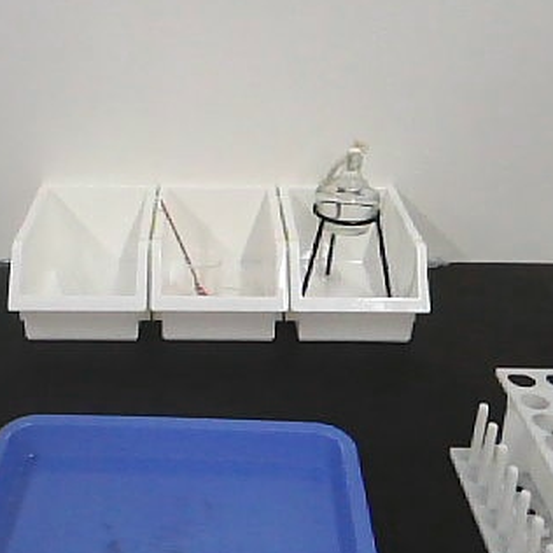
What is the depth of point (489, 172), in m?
1.129
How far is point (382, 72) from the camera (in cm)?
107.5
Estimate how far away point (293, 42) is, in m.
1.064
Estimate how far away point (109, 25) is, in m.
1.057
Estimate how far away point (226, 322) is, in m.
0.981
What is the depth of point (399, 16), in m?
1.050
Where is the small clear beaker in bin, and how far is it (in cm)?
(189, 275), 111.4 cm
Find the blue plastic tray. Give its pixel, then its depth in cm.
(102, 534), 72.5 cm
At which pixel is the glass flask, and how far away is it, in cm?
(349, 198), 101.8 cm
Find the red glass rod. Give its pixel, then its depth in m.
(186, 252), 1.144 m
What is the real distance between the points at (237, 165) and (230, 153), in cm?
1.9
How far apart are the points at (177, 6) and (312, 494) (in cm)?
60.1
